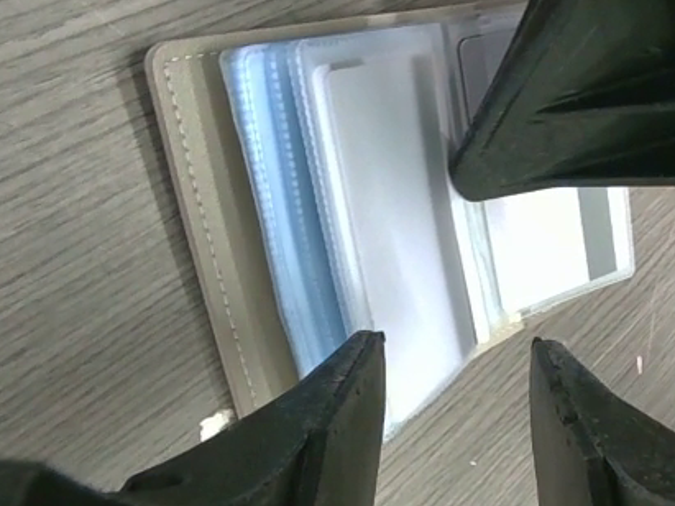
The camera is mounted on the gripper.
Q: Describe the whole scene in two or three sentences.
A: An open tan holder with stitched edges and clear plastic sleeves lies on a grey-brown wood-grain surface. Some of the sleeves look pale blue, and others show white behind them. Black gripper fingers reach into the view from the edges.
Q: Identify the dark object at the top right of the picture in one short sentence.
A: It is a black gripper finger.
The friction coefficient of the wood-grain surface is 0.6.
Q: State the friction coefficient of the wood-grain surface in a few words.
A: It is 0.6.
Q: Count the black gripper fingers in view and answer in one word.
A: Three
Q: What is the distance between the camera and the white card located at (x=378, y=194), in m?
A: 0.178 m
Q: Between point (x=432, y=43) and point (x=119, y=18), which is further from where the shot was taken?
A: Point (x=432, y=43)
